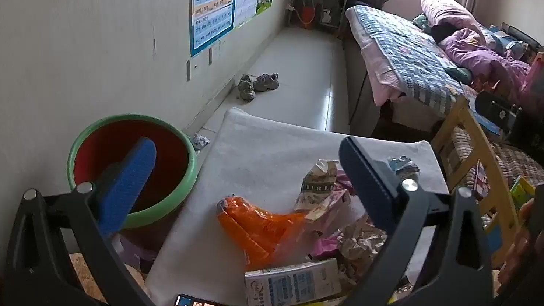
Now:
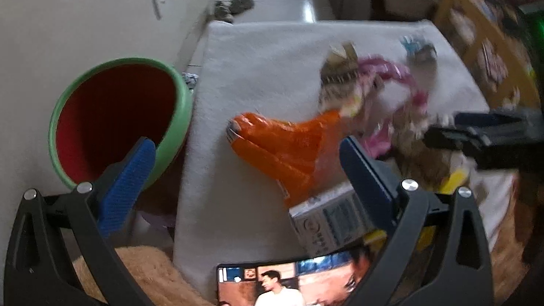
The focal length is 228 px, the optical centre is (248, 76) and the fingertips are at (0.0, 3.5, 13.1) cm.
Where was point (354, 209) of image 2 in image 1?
[292, 284]
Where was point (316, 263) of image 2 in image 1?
out of view
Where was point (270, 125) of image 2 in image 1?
[250, 210]
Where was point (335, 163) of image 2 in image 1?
[291, 250]
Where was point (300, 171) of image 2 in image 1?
[263, 248]
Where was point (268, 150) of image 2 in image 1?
[243, 228]
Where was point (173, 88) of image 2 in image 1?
[186, 156]
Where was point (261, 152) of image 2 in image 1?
[238, 227]
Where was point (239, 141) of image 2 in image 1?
[224, 216]
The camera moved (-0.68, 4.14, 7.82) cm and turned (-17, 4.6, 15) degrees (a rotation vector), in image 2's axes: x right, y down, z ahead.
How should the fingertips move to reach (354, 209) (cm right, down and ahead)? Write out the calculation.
In image 1: (292, 284)
Lens distortion: too large to triangulate
Depth by eye ≈ 16.5 cm
Right of the camera ≈ 9.8 cm
Down from the camera ≈ 12.3 cm
From the fingertips = (right, down, depth) − fingertips = (9.8, 12.3, 16.5) − (0.0, 3.5, 13.1) = (9.8, 8.8, 3.4) cm
Between the fingers? no
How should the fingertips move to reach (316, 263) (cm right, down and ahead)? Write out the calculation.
In image 1: out of view, so can't triangulate
Depth by eye ≈ 15.4 cm
Right of the camera ≈ 6.6 cm
Down from the camera ≈ 17.9 cm
From the fingertips = (right, down, depth) − fingertips = (6.6, 17.9, 15.4) − (0.0, 3.5, 13.1) = (6.6, 14.4, 2.3) cm
Between the fingers? no
